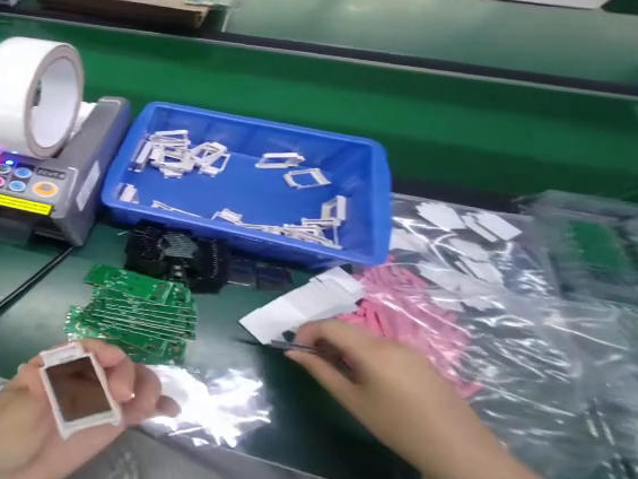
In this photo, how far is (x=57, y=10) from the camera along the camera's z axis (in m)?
0.453

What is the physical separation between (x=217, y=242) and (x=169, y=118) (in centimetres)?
19.2

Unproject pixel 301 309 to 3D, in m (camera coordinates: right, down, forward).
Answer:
(-0.015, 0.085, 0.386)

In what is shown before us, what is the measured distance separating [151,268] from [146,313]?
6.1cm

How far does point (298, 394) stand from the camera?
0.381 meters

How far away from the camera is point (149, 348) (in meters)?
0.285

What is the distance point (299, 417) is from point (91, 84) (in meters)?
0.700

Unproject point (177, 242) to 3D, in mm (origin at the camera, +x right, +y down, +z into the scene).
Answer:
(-114, 10, 334)

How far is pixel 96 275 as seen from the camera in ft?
0.984

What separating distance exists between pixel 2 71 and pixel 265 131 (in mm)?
300

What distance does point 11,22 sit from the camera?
0.443 m

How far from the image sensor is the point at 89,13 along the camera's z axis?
483mm

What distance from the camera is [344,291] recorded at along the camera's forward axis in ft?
1.347

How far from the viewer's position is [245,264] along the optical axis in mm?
383

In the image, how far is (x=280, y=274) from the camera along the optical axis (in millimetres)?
402

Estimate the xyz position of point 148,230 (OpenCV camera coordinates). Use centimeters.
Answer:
(-14.1, -0.5, 32.6)
